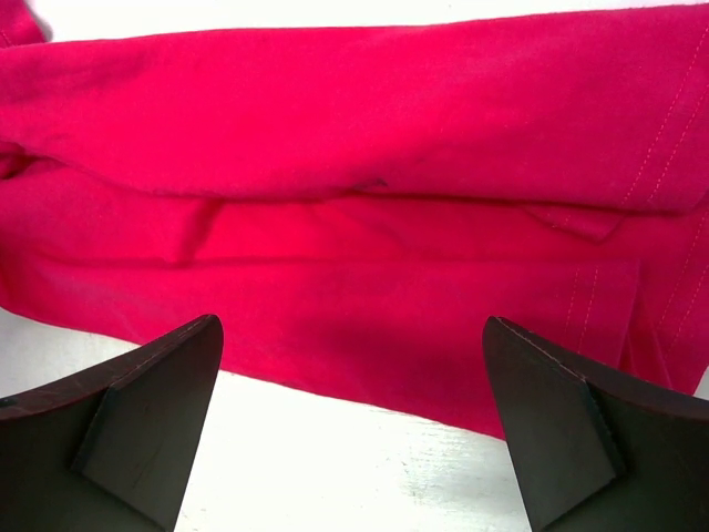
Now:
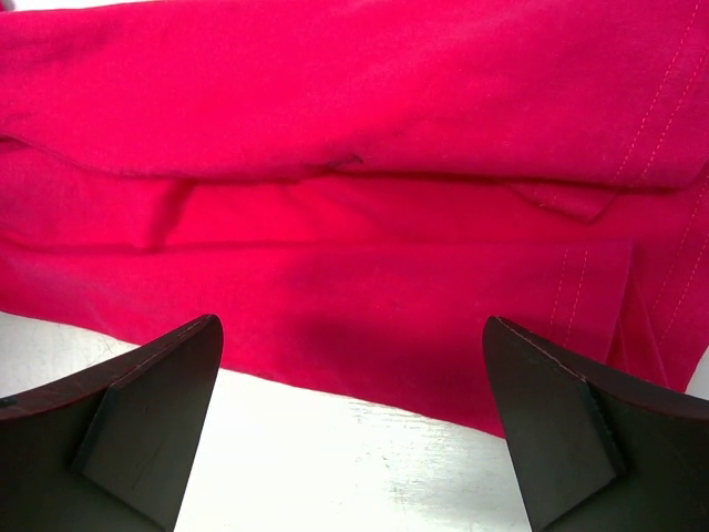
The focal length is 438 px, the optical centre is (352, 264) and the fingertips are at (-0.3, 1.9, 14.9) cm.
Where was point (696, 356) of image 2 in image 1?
[701, 368]
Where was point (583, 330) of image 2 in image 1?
[594, 343]
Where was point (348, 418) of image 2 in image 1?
[368, 425]
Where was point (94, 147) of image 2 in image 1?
[129, 168]
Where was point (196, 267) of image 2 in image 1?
[225, 281]
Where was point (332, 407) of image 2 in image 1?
[353, 414]
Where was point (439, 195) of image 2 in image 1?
[457, 216]
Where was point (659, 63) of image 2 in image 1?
[664, 99]
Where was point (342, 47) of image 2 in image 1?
[367, 77]
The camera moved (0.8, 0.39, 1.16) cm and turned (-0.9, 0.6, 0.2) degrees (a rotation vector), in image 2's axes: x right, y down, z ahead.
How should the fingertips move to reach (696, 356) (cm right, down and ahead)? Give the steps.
In image 1: (701, 368)
Lens distortion: small
Without the rotation = (701, 368) rotated by (0.9, -0.6, -0.2) degrees = (693, 359)
Shift in x = 693 - 696 = -3 px, too small to triangulate
Depth ≈ 15.2 cm
Right of the camera ≈ 12.1 cm
Down from the camera ≈ 3.2 cm
Offset = (right, down, depth) - fingertips = (12.1, 3.2, 15.2) - (-0.3, 1.9, 14.9) = (12.4, 1.3, 0.3) cm
Between the fingers? no
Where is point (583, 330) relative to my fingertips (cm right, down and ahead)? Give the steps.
In image 1: (594, 343)
Lens distortion: small
Without the rotation = (594, 343) rotated by (0.9, -0.6, -0.2) degrees = (588, 335)
Shift in x = 588 - 583 = 5 px, too small to triangulate
Depth ≈ 15.3 cm
Right of the camera = (x - centre x) × depth / focal length = (583 - 352) × 15.3 / 438 = 8.1 cm
Down from the camera = (y - centre y) × depth / focal length = (330 - 264) × 15.3 / 438 = 2.3 cm
Offset = (right, down, depth) - fingertips = (8.1, 2.3, 15.3) - (-0.3, 1.9, 14.9) = (8.4, 0.4, 0.4) cm
Between the fingers? no
